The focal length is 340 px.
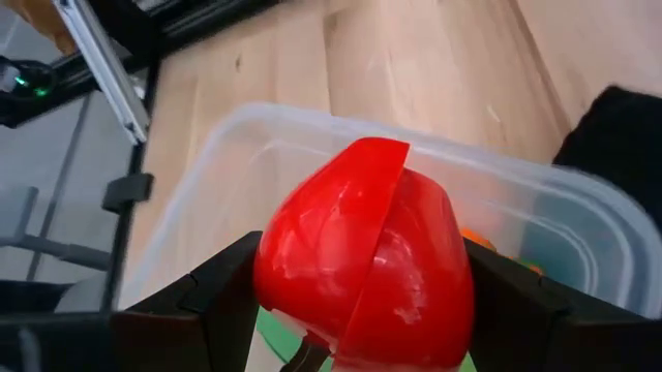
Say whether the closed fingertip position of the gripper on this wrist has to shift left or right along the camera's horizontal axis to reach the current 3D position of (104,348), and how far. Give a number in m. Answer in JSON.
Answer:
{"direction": "left", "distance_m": 0.035}

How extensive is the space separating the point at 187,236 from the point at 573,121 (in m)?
0.269

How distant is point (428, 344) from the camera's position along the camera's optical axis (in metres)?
0.063

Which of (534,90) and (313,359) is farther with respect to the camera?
(534,90)

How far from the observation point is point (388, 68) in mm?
240

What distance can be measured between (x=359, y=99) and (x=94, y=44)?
0.263m

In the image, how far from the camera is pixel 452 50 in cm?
22.4

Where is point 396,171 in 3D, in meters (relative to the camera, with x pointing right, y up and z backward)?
(0.015, 0.004, -0.076)

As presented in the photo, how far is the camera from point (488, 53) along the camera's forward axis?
212mm

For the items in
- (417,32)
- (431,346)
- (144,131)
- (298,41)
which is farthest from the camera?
(144,131)

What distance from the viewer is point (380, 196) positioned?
0.234ft

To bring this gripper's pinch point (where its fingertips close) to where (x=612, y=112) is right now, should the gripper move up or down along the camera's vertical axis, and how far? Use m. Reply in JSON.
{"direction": "up", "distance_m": 0.052}

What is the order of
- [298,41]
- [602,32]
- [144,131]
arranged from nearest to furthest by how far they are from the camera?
[602,32] < [298,41] < [144,131]

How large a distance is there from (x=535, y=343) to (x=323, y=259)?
0.149ft

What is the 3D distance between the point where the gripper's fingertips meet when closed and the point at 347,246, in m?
0.044

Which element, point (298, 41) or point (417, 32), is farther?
point (298, 41)

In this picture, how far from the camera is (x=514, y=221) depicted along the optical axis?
0.539 feet

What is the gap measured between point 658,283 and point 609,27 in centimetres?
17.0

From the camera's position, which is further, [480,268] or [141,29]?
[141,29]

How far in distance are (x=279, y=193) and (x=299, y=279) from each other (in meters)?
0.175

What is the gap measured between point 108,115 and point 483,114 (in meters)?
0.414

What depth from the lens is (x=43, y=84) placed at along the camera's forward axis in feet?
1.449

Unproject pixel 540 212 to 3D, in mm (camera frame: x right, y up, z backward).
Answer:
(100, -12, -156)

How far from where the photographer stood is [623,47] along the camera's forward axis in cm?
17.9

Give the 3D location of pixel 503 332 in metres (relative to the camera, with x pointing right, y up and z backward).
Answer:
(0.040, -0.033, -0.076)

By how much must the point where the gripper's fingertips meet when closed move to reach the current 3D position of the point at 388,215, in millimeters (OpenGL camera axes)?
(2, 13, 40)

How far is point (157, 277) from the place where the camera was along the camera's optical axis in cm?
26.2
